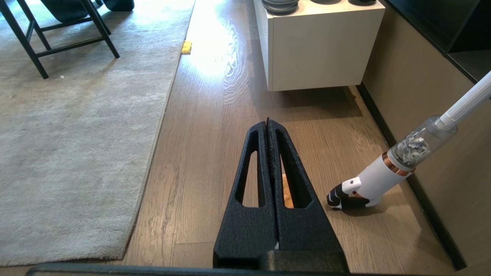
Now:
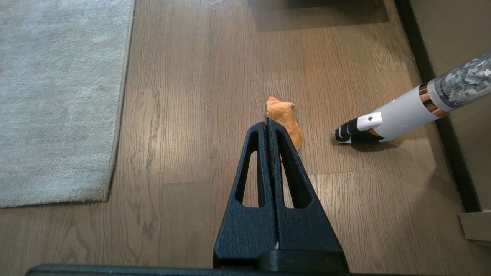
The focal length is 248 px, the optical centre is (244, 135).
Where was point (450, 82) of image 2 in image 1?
[401, 148]
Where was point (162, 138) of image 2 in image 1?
[178, 204]
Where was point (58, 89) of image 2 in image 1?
[97, 163]
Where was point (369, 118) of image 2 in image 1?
[351, 182]
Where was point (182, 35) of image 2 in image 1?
[201, 125]
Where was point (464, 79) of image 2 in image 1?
[408, 145]
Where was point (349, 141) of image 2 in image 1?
[339, 205]
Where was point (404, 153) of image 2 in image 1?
[391, 218]
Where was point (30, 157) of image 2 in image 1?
[62, 218]
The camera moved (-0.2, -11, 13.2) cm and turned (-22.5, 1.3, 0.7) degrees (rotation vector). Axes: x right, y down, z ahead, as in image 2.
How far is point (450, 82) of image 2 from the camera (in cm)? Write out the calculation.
In image 1: (401, 148)
Lens distortion: too large to triangulate
Depth by eye ≈ 43.1 cm
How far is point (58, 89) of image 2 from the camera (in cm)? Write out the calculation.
In image 1: (97, 163)
Lens distortion: small
With the camera's turn undone = (97, 163) rotated by (22.5, -1.3, -0.7) degrees = (84, 65)
Parallax in x = 84 - 58 = 26 px
Pixels from centre = 84 - 244 = -160 px
Depth = (focal length · move right - pixels from centre · move ahead) / parallax = (248 · (-0.2) - (-160) · 13.2) / 26 = (-49.6 - (-2112)) / 26 = 2062.4 / 26 = 79.3 cm
